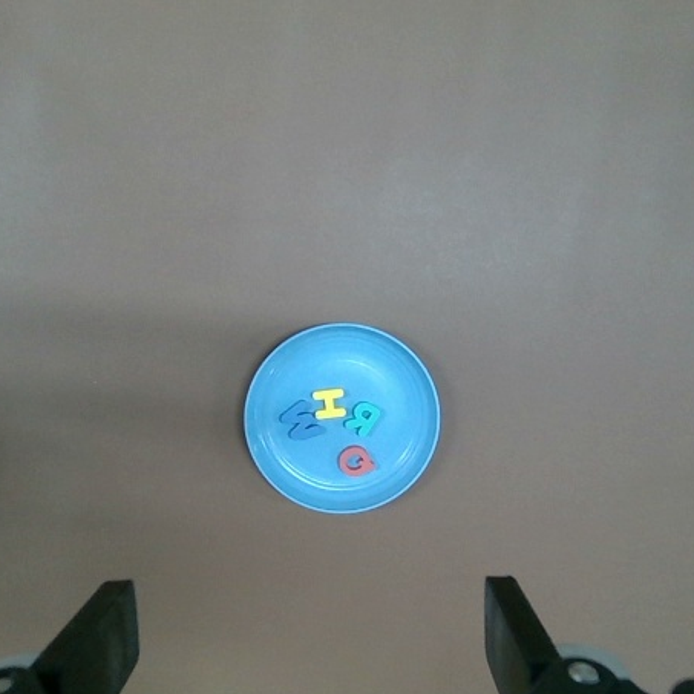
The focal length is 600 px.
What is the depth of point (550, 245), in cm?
59.5
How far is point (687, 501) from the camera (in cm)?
64.3
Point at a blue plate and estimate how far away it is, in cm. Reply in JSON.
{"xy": [403, 460], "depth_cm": 61.9}
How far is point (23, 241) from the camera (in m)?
0.58
